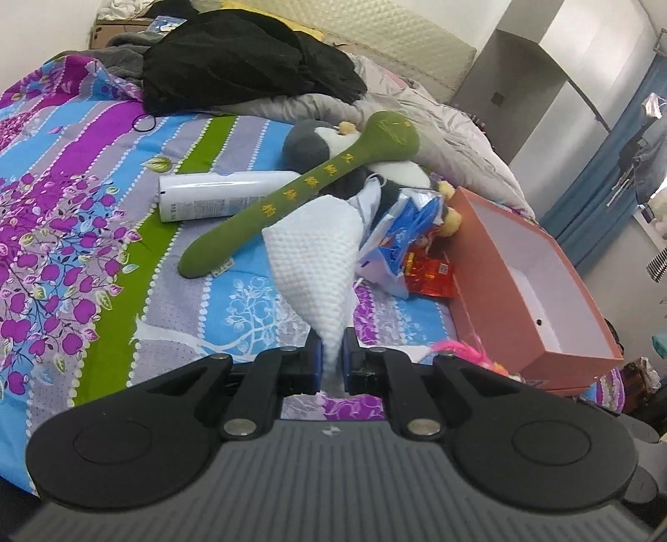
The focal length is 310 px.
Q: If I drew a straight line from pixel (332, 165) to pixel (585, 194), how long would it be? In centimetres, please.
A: around 246.6cm
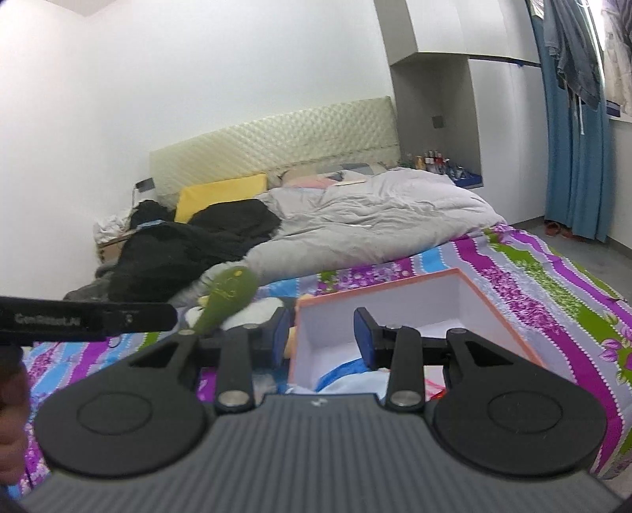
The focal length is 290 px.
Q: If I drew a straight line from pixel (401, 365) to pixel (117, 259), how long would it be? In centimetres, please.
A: around 142.1cm
